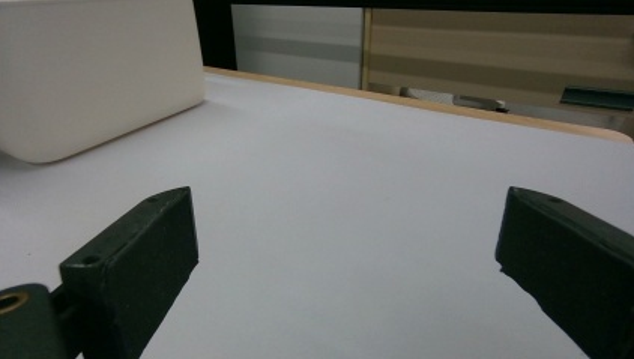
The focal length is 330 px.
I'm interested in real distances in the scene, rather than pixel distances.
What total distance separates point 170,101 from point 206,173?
168 mm

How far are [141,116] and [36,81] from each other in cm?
10.9

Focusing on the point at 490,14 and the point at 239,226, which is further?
the point at 490,14

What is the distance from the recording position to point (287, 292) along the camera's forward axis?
194 mm

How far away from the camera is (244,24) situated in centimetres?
171.7

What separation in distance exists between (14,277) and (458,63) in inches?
57.54

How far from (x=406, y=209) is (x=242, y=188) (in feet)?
0.464

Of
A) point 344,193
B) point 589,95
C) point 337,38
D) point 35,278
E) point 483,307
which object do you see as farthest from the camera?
point 337,38

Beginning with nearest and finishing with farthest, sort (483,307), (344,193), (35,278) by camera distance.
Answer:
(483,307) → (35,278) → (344,193)

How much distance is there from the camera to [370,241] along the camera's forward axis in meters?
0.230

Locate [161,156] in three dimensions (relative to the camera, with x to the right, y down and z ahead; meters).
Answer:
(-0.164, -0.024, 0.342)

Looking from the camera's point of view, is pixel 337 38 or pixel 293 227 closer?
pixel 293 227

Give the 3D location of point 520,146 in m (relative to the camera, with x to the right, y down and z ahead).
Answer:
(0.219, -0.035, 0.349)

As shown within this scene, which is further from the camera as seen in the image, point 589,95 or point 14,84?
point 589,95

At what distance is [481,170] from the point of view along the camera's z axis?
0.307m

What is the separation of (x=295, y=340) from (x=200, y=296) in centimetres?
6.4

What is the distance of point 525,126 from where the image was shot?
39.2 cm

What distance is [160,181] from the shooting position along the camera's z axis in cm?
30.2

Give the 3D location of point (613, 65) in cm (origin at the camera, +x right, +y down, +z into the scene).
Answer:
(99.2, -38.2, 108.9)

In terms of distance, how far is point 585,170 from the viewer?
0.306m

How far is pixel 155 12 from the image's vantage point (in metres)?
0.369

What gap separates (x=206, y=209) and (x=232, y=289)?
0.088 meters

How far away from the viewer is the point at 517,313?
0.179 metres
